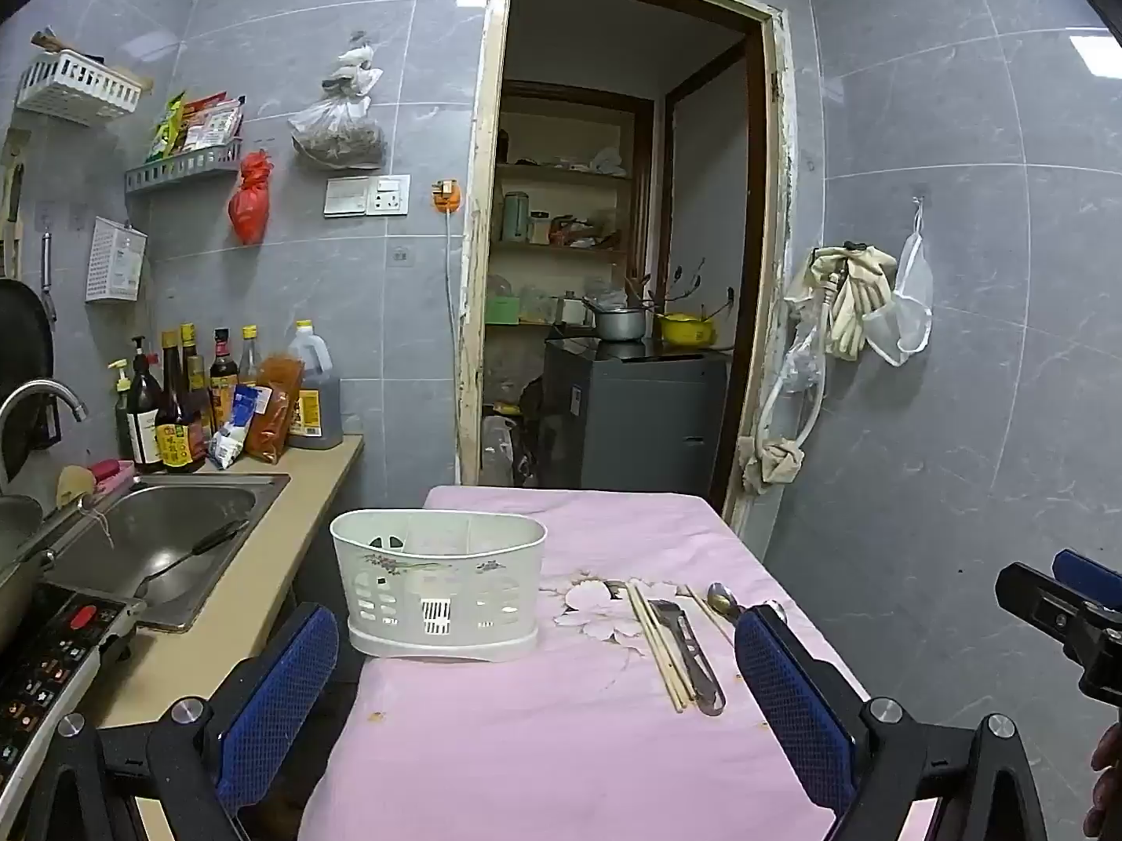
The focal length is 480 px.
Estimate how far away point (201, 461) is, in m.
0.753
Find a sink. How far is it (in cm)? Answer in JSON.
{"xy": [161, 544], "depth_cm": 66.9}
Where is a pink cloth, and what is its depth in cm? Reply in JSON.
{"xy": [545, 748], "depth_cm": 33.0}
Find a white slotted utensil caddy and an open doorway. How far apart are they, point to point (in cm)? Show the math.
White slotted utensil caddy: at (439, 587), depth ≈ 38.2 cm
Open doorway: at (608, 277), depth ≈ 222.4 cm
Gap in the image plane ≈ 112.9 cm
Depth gap = 222.4 − 38.2 = 184.2 cm
Total distance = √(gap in the image plane² + depth gap²) = √(112.9² + 184.2²) = 216.0 cm
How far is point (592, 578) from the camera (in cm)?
55.5
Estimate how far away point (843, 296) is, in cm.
82.1
